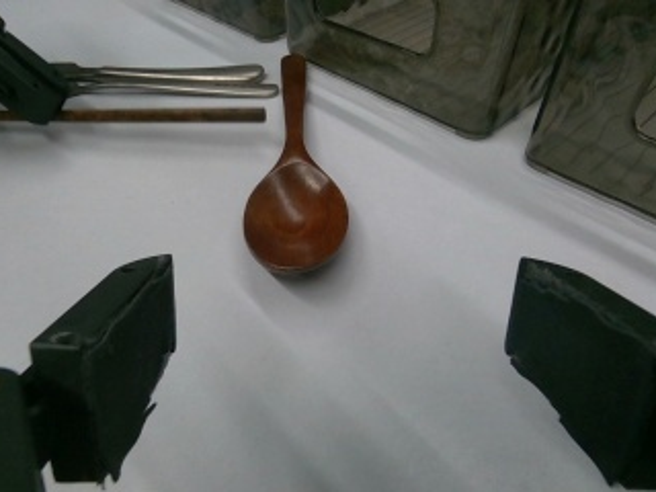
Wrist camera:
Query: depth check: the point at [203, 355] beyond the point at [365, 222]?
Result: Nope
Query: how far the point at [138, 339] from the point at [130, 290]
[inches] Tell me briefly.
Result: approx 0.3 inches
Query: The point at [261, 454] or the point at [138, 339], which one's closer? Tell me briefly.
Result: The point at [138, 339] is nearer.
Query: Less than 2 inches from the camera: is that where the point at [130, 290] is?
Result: Nope
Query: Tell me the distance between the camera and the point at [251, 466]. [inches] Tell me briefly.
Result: That's 4.9 inches.
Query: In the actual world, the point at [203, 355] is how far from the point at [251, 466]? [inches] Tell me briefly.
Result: Approximately 1.6 inches.
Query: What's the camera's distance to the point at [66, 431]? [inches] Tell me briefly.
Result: Approximately 2.3 inches.
